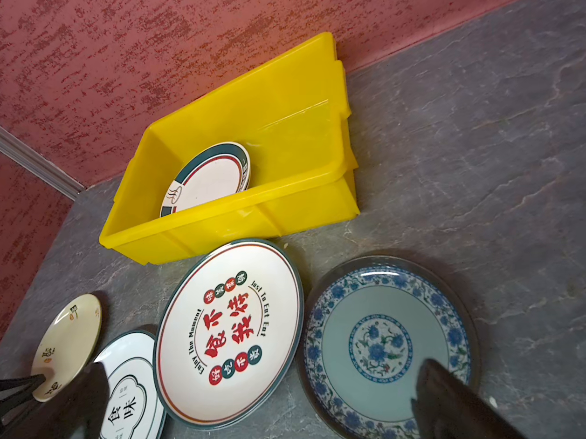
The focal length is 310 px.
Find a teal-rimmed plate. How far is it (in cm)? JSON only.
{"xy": [388, 318], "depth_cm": 28.9}
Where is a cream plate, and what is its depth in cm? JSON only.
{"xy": [65, 348], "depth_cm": 52.3}
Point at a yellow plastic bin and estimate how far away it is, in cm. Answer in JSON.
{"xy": [279, 110], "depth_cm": 52.2}
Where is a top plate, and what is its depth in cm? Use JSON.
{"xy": [232, 318], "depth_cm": 37.3}
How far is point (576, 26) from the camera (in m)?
0.349
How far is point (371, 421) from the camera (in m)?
0.252
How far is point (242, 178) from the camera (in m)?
0.480
